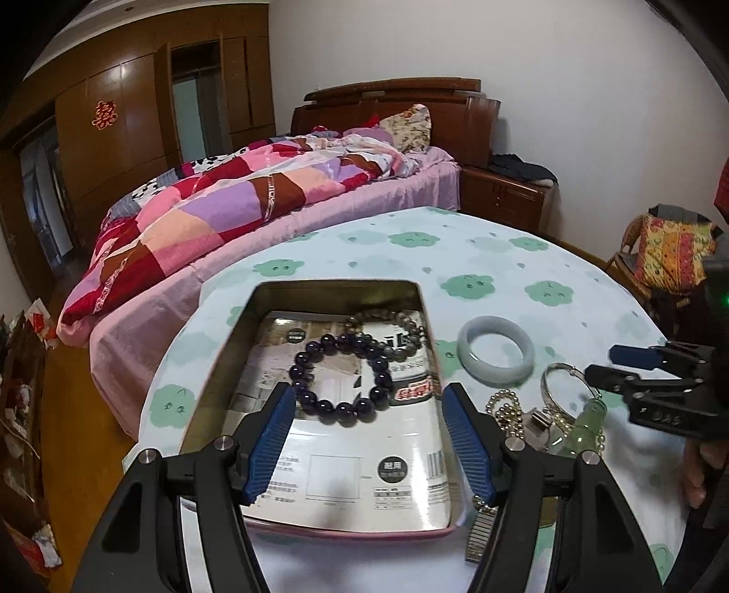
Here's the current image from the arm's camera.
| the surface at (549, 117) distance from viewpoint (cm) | 111 |
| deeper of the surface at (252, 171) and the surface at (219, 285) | surface at (252, 171) |
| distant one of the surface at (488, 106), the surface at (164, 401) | surface at (488, 106) |
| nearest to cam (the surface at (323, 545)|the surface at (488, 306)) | surface at (323, 545) |
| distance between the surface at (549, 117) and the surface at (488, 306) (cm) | 176 |
